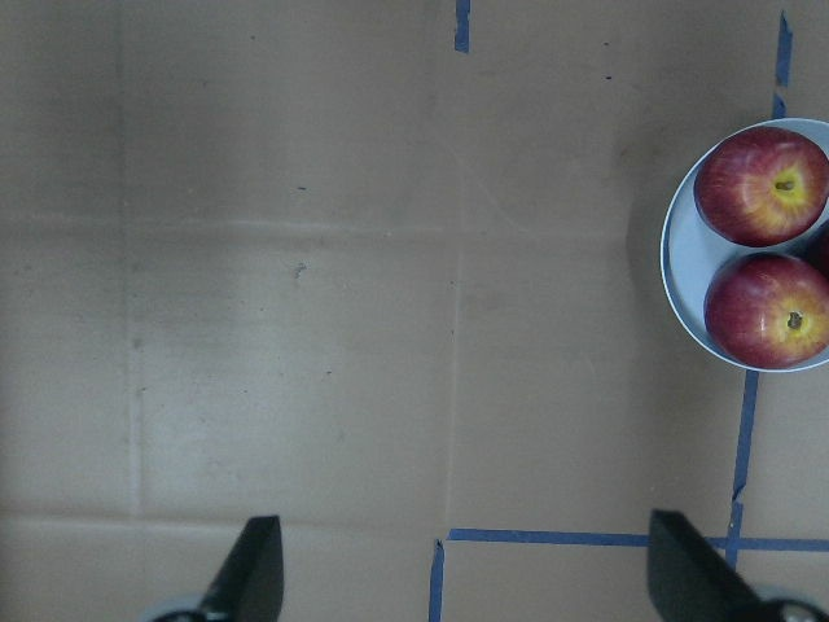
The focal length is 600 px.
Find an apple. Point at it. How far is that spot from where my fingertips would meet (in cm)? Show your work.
Where the fingertips would meet: pixel (461, 528), depth ≈ 16.0 cm
Apple: pixel (760, 187), depth ≈ 37.9 cm
Forward = object depth - fingertip depth = 37.9 - 16.0 = 21.9 cm
Right of the fingertips ≈ 20.5 cm
Down from the fingertips ≈ -13.6 cm
Distance = sqrt(forward^2 + right^2 + down^2) = sqrt(21.9^2 + 20.5^2 + (-13.6)^2) = 32.9 cm
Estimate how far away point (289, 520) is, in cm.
48.1
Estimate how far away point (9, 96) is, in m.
0.442
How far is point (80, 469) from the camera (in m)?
0.477
